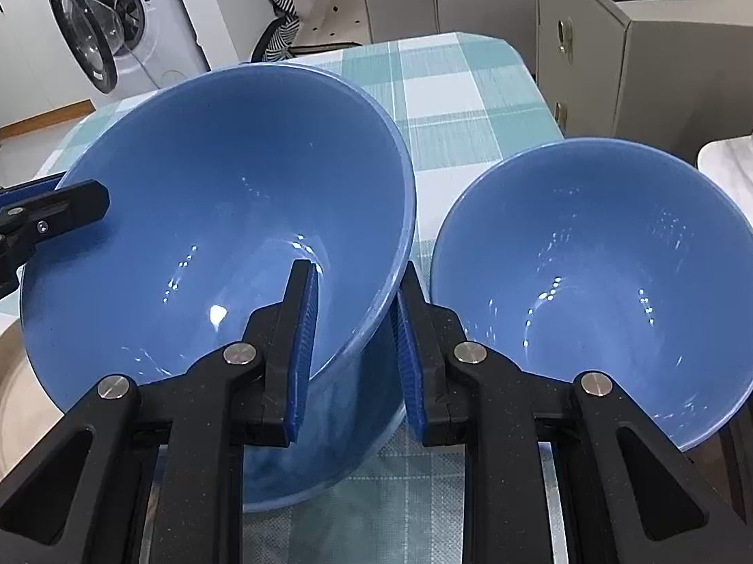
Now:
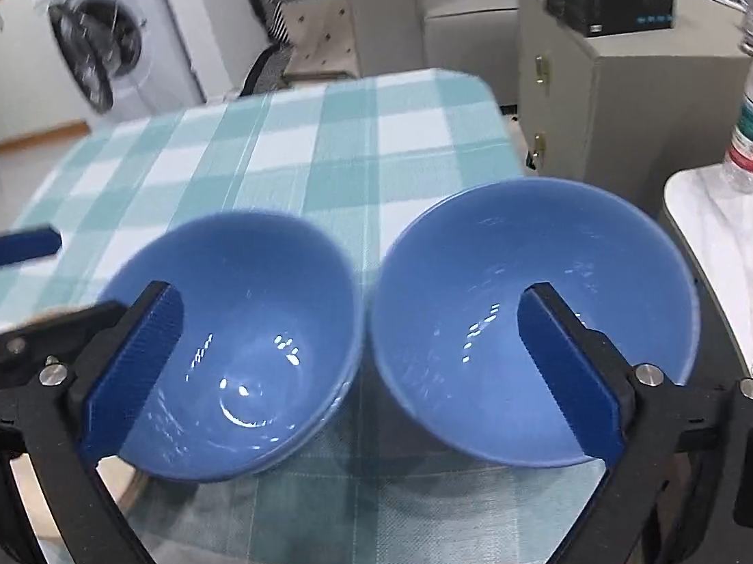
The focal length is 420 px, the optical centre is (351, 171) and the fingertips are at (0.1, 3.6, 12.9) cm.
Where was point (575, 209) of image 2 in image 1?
[643, 175]
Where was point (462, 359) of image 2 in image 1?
[523, 339]
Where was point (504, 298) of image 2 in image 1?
[565, 272]
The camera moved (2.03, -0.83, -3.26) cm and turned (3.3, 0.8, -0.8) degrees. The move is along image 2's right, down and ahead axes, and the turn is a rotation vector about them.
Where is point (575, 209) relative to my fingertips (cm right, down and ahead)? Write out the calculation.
Same point in image 1: (643, 175)
Lens distortion: too large to triangulate
Depth by eye ≈ 22.7 cm
Right of the camera ≈ 13.5 cm
Down from the camera ≈ 2.3 cm
Offset = (right, down, depth) - fingertips = (13.5, 2.3, 22.7) - (0.1, 3.6, 12.9) = (13.4, -1.3, 9.8) cm
Would closing now pinch that exact spot? no
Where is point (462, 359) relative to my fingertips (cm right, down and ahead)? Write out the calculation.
Same point in image 1: (523, 339)
Lens distortion: too large to triangulate
Depth by eye ≈ 22.1 cm
Right of the camera ≈ 6.5 cm
Down from the camera ≈ 11.0 cm
Offset = (right, down, depth) - fingertips = (6.5, 11.0, 22.1) - (0.1, 3.6, 12.9) = (6.4, 7.4, 9.2) cm
Would closing now pinch that exact spot? no
